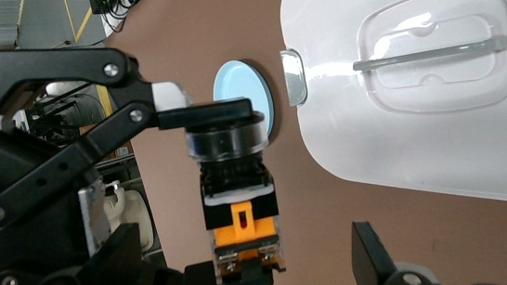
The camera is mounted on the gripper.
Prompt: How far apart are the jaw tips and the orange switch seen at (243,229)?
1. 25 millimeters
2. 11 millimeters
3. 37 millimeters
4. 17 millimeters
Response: 3

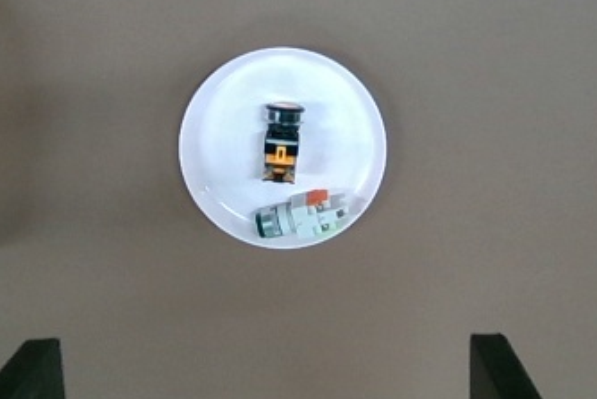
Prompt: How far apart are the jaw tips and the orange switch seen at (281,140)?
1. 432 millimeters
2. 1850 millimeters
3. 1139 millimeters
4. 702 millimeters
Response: 1

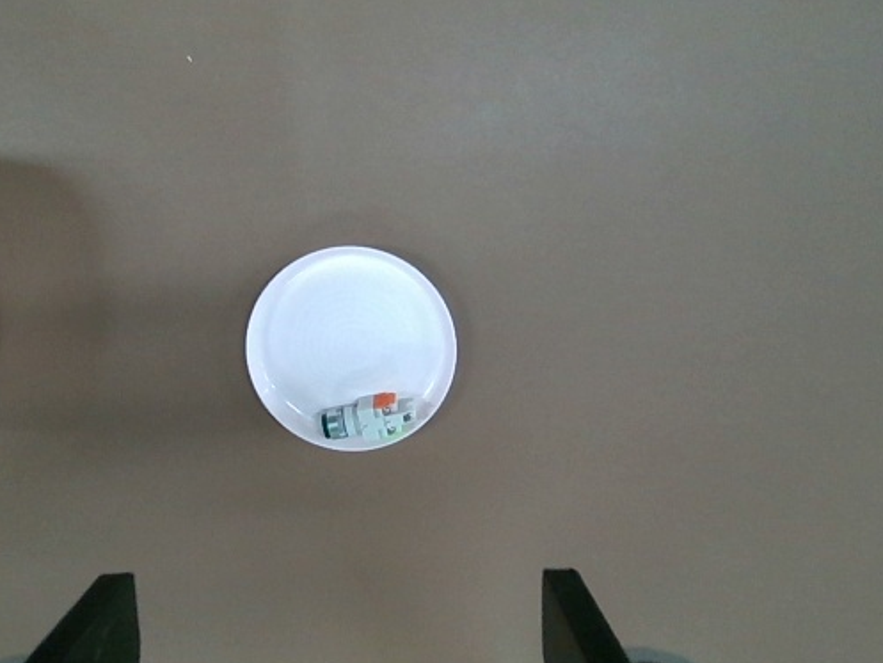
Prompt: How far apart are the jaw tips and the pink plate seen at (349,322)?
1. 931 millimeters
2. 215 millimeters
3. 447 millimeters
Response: 3

